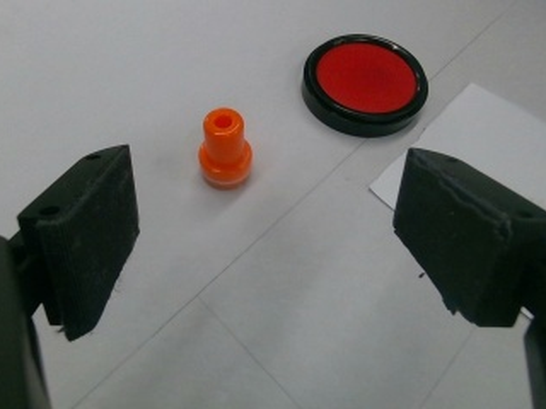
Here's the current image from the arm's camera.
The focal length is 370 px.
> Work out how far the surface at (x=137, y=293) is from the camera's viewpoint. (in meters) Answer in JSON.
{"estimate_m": 0.154}
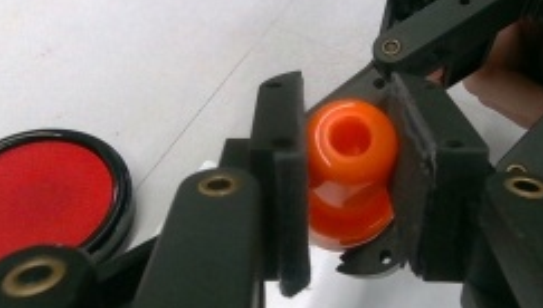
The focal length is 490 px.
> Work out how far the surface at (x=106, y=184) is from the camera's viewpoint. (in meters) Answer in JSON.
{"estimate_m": 0.197}
